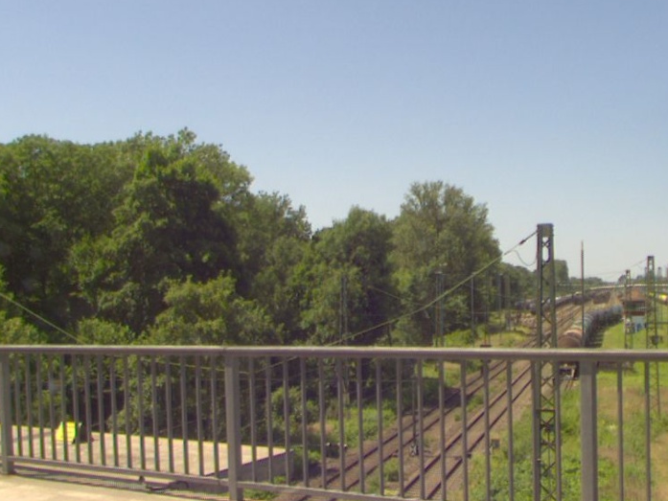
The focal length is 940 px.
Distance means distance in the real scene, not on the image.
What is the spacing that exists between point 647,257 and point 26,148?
154 feet

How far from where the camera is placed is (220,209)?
78436mm

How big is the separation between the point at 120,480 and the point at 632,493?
34620 millimetres

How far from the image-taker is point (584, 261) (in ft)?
173

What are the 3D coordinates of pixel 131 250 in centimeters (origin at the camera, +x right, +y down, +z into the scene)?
(-1475, 7, 6920)

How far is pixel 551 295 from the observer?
23.0 m

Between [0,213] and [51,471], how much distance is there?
64.5 metres

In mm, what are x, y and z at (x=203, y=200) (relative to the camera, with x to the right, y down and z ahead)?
(-10051, -3631, 73138)

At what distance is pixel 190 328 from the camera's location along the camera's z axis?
2016 inches

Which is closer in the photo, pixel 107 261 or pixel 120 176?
pixel 107 261

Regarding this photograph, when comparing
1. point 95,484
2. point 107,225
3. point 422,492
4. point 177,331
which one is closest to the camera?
point 95,484

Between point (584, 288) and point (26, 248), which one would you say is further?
point (26, 248)

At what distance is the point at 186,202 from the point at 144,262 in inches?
220

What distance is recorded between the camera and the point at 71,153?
251 feet

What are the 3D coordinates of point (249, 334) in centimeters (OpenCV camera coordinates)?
(-479, 463, 5310)

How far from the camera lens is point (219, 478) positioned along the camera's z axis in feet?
22.8

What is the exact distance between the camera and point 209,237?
7315cm

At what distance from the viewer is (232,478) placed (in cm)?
707

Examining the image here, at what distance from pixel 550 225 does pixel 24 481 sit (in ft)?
58.6

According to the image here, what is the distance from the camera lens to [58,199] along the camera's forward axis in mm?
79643

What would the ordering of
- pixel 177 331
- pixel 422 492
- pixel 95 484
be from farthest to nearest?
pixel 177 331 → pixel 422 492 → pixel 95 484

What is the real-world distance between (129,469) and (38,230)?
71706mm
